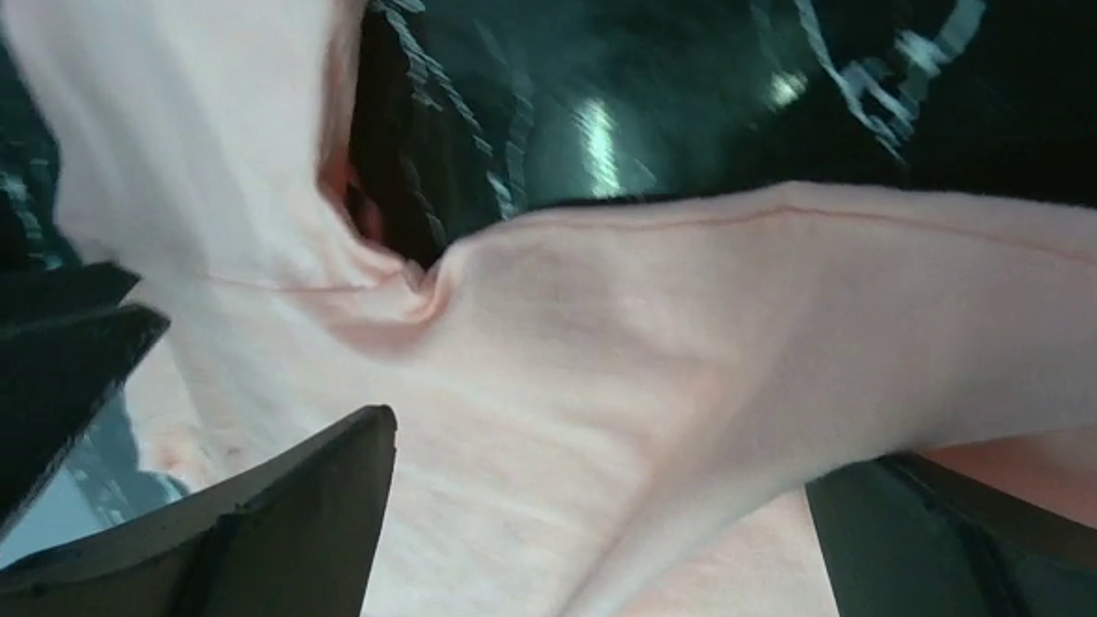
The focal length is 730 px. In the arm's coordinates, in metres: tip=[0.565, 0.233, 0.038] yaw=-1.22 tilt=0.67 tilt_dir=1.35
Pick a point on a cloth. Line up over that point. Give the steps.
Cloth: at (728, 349)
Spot straight below the gripper: (643, 372)
Offset right in the image ≈ 0.020 m
Offset up in the image ≈ 0.014 m
Image right, in the arm's axes = (cos(yaw), sin(yaw)) = (cos(-1.22), sin(-1.22)) = (0.344, -0.939)
Image up, in the arm's axes = (-sin(yaw), cos(yaw)) = (0.939, 0.344)
Move = offset right × image right + offset up × image up = 0.020 × (0.344, -0.939) + 0.014 × (0.939, 0.344) = (0.020, -0.014) m
New position = tip + move = (0.565, 0.233) + (0.020, -0.014) = (0.585, 0.219) m
Distance to move = √(0.020² + (-0.014)²) = 0.024 m
Lined up before the move (within 0.02 m)? 0.024 ≥ 0.02, so no
